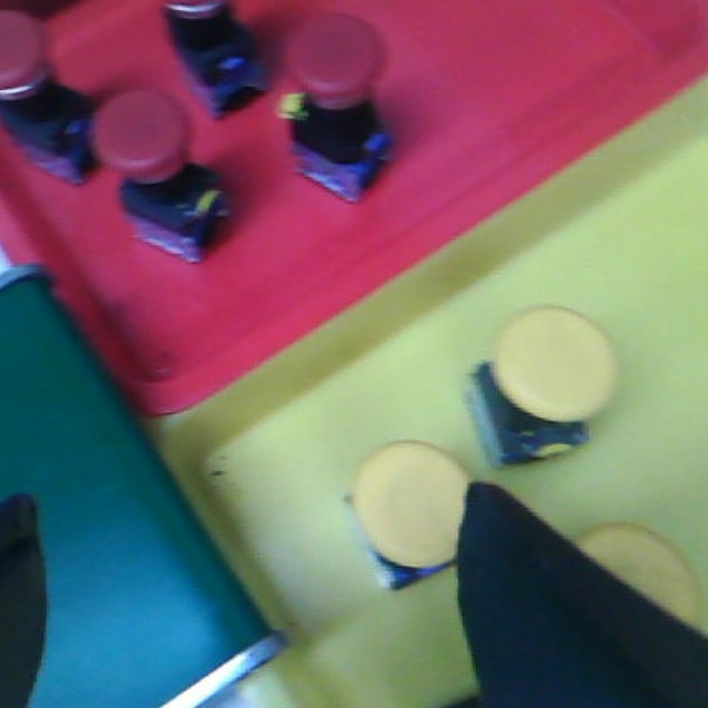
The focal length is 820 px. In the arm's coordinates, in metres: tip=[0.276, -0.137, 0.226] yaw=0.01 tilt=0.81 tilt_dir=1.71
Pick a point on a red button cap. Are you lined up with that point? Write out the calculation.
Red button cap: pixel (338, 50)
Where the gripper would land if lowered straight down: (347, 654)
Error right in the image ≈ 0.016 m
Error up in the image ≈ 0.207 m
Image right, in the arm's axes = (cos(yaw), sin(yaw)) = (cos(0.01), sin(0.01)) = (1.000, 0.010)
Image up, in the arm's axes = (-sin(yaw), cos(yaw)) = (-0.010, 1.000)
Move = error right × image right + error up × image up = 0.016 × (1.000, 0.010) + 0.207 × (-0.010, 1.000) = (0.014, 0.207) m
Target = tip + move = (0.276, -0.137) + (0.014, 0.207) = (0.290, 0.070) m
Length of the move = √(0.014² + 0.207²) = 0.207 m
Lined up (within 0.02 m)? 0.207 ≥ 0.02, so no
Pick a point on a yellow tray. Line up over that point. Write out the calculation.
Yellow tray: pixel (657, 237)
Where the gripper would land if lowered straight down: (347, 654)
Error right in the image ≈ 0.143 m
Error up in the image ≈ 0.163 m
Image right, in the arm's axes = (cos(yaw), sin(yaw)) = (cos(0.01), sin(0.01)) = (1.000, 0.010)
Image up, in the arm's axes = (-sin(yaw), cos(yaw)) = (-0.010, 1.000)
Move = error right × image right + error up × image up = 0.143 × (1.000, 0.010) + 0.163 × (-0.010, 1.000) = (0.141, 0.164) m
Target = tip + move = (0.276, -0.137) + (0.141, 0.164) = (0.417, 0.027) m
Length of the move = √(0.141² + 0.164²) = 0.216 m
Lined up to begin with (within 0.02 m)? 0.216 ≥ 0.02, so no
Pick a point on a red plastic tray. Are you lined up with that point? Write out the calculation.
Red plastic tray: pixel (530, 50)
Where the gripper would land if lowered straight down: (347, 654)
Error right in the image ≈ 0.107 m
Error up in the image ≈ 0.267 m
Image right, in the arm's axes = (cos(yaw), sin(yaw)) = (cos(0.01), sin(0.01)) = (1.000, 0.010)
Image up, in the arm's axes = (-sin(yaw), cos(yaw)) = (-0.010, 1.000)
Move = error right × image right + error up × image up = 0.107 × (1.000, 0.010) + 0.267 × (-0.010, 1.000) = (0.104, 0.268) m
Target = tip + move = (0.276, -0.137) + (0.104, 0.268) = (0.380, 0.131) m
Length of the move = √(0.104² + 0.268²) = 0.287 m
Lined up (within 0.02 m)? 0.287 ≥ 0.02, so no
